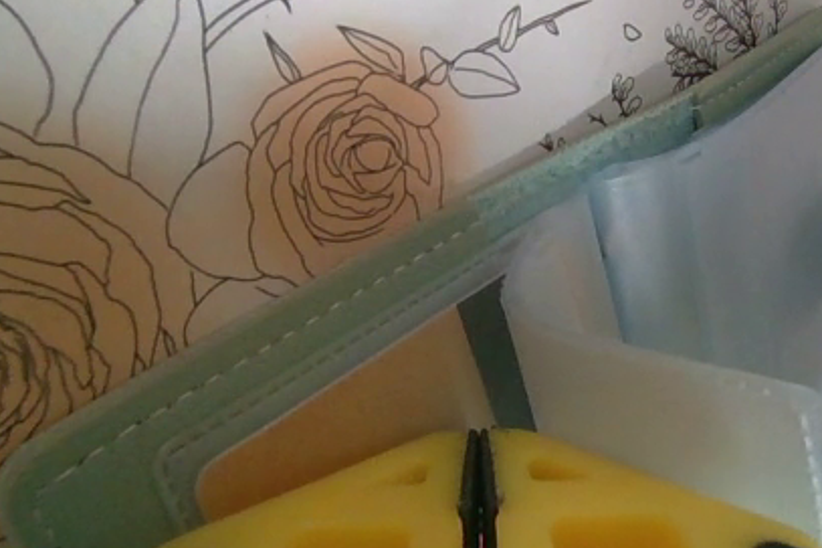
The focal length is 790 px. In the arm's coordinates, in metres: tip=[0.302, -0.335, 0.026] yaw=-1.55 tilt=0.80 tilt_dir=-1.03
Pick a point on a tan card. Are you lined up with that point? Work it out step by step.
Tan card: pixel (342, 417)
Where the gripper would land if lowered vertically: (439, 443)
Error right in the image ≈ -0.014 m
Error up in the image ≈ 0.007 m
Image right, in the arm's axes = (cos(yaw), sin(yaw)) = (cos(-1.55), sin(-1.55)) = (0.021, -1.000)
Image up, in the arm's axes = (-sin(yaw), cos(yaw)) = (1.000, 0.021)
Move = error right × image right + error up × image up = -0.014 × (0.021, -1.000) + 0.007 × (1.000, 0.021) = (0.007, 0.014) m
Goal = tip + move = (0.302, -0.335) + (0.007, 0.014) = (0.309, -0.321) m
Length of the move = √(0.007² + 0.014²) = 0.016 m
Lined up (within 0.02 m)? 0.016 < 0.02, so yes
